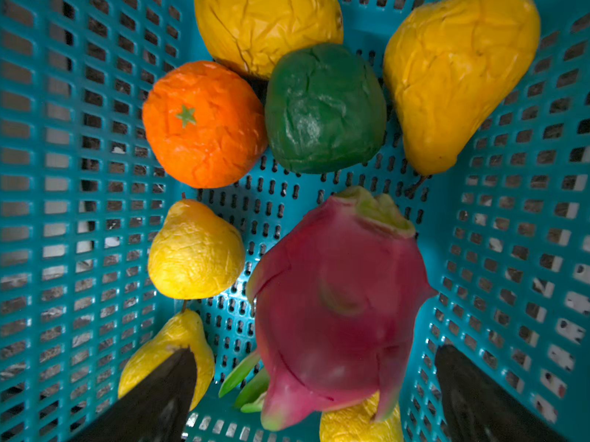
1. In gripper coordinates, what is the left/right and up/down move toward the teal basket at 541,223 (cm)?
Right by 10.2cm, then up by 3.6cm.
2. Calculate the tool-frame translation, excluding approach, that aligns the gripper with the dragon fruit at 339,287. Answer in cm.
Right by 1.0cm, then up by 2.2cm.
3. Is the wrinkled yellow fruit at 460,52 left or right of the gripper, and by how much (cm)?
Right by 6.4cm.
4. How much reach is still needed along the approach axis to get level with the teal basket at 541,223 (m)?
0.035m.
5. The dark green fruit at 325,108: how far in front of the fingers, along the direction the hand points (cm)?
5.5cm.
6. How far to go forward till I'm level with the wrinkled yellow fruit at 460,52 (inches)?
2.5in.
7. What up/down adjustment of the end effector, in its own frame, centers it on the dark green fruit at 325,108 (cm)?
Up by 7.9cm.
